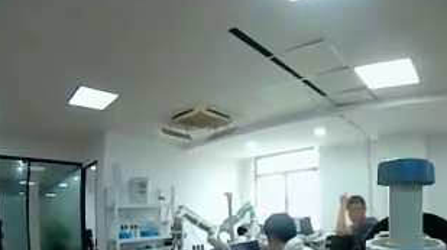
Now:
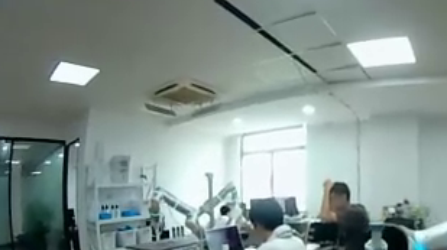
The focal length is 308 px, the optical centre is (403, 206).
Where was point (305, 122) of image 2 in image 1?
[317, 143]
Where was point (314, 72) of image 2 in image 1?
[324, 96]
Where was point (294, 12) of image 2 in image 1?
[303, 40]
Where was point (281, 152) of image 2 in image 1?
[294, 173]
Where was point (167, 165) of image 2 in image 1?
[184, 187]
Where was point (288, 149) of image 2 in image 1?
[301, 171]
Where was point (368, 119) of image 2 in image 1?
[377, 138]
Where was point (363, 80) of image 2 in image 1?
[371, 101]
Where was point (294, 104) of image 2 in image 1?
[306, 127]
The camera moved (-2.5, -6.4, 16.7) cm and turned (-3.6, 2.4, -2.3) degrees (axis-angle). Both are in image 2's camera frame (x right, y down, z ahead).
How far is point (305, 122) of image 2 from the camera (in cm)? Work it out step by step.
Match in image 1: (317, 143)
Lens distortion: too large to triangulate
Estimated depth ≈ 511.8 cm
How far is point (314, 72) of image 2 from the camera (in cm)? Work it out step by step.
Match in image 1: (324, 96)
Lens distortion: too large to triangulate
Estimated depth ≈ 323.5 cm
